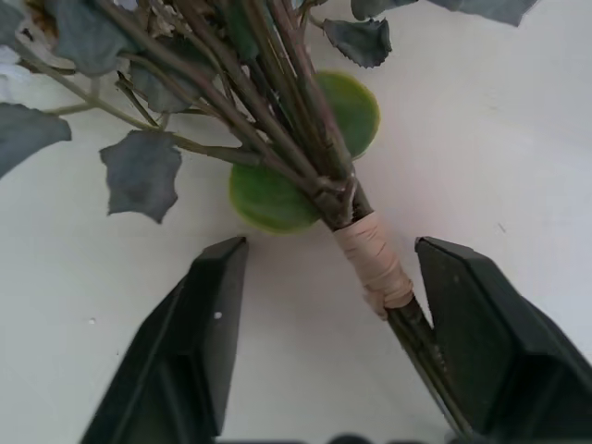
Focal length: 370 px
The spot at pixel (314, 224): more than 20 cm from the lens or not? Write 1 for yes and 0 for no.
0
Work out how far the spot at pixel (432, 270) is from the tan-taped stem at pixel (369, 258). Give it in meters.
Close to 0.017 m.
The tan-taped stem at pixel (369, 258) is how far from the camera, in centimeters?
Approximately 9.4 cm.
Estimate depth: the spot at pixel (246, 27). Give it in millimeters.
That's 81 mm.
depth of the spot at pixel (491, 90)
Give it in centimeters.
The spot at pixel (491, 90) sits about 11.2 cm away.
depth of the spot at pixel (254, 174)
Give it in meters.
It's 0.097 m away.
